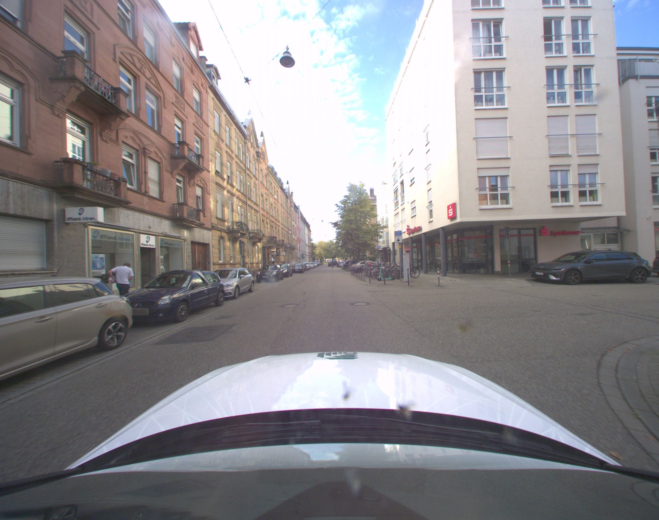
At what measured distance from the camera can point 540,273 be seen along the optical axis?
503 inches

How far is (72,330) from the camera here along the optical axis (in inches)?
162

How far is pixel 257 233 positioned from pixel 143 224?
16833 mm

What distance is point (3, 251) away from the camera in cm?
700

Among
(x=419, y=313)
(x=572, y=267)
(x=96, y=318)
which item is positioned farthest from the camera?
(x=572, y=267)

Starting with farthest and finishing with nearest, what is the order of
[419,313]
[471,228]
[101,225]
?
1. [471,228]
2. [101,225]
3. [419,313]

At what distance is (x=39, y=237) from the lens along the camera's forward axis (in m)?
7.89

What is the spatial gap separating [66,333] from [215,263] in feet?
52.0

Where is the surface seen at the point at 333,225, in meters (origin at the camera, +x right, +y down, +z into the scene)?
(-0.01, -5.00, 38.17)

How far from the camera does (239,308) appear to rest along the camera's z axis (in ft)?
28.6

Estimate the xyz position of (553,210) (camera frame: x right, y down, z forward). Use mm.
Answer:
(12133, -2609, 13649)

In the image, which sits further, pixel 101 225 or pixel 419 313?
pixel 101 225

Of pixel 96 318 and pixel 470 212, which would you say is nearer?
pixel 96 318

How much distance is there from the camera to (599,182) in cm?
1373

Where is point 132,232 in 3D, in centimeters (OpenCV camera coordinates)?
(-915, -115, 1118)

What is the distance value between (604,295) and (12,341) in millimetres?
14075

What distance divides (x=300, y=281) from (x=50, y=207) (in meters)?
13.4

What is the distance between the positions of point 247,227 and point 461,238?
18561mm

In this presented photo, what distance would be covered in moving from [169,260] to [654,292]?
22.0 m

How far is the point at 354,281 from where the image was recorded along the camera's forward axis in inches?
684

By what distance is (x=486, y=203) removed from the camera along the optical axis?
45.6ft

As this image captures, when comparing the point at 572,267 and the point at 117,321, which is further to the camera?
the point at 572,267

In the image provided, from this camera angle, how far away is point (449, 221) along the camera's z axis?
14.8 metres
